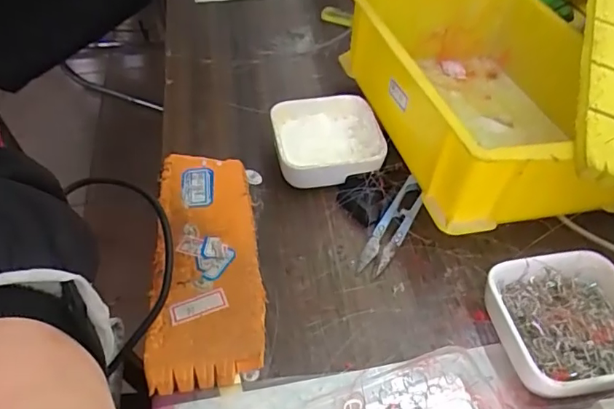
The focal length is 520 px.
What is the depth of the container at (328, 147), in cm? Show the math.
Edges: (274, 141), (386, 141)
True span ≈ 8.9 cm
Span in pixels = 386 - 274 = 112 px
Depth = focal length · true span / span in pixels = 520 · 8.9 / 112 = 41.3 cm
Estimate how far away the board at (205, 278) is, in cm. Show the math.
Edges: (207, 157), (199, 390)
True span ≈ 15.8 cm
Span in pixels = √((207 - 199)² + (390 - 157)²) = 233 px
Depth = focal length · true span / span in pixels = 520 · 15.8 / 233 = 35.3 cm
